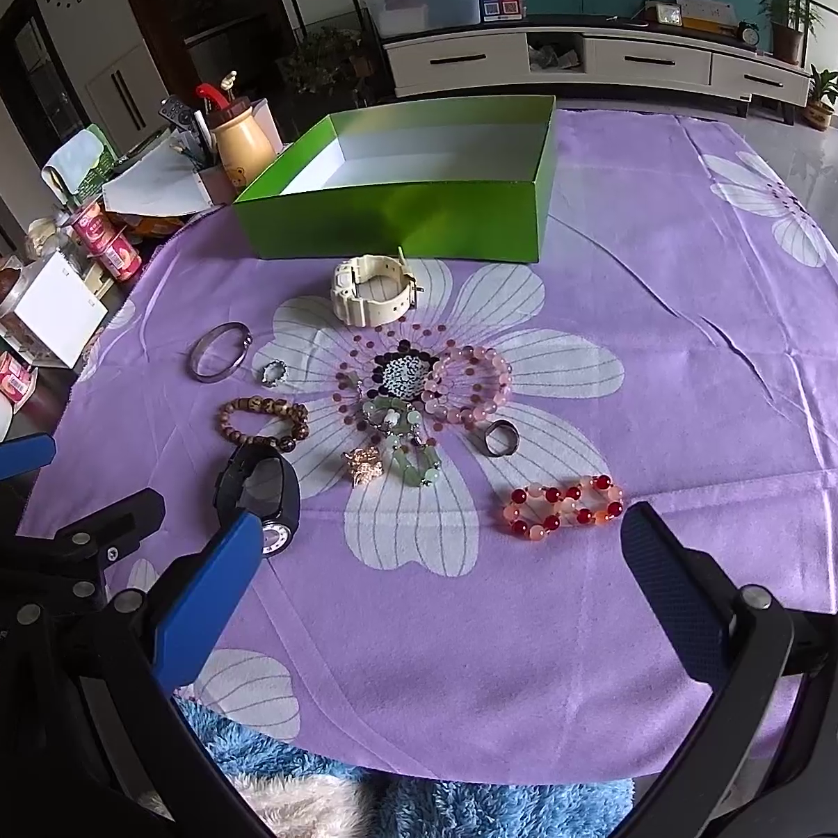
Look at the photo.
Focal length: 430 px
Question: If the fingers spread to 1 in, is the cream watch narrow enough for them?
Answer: No

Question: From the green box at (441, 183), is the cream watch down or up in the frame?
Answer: Down

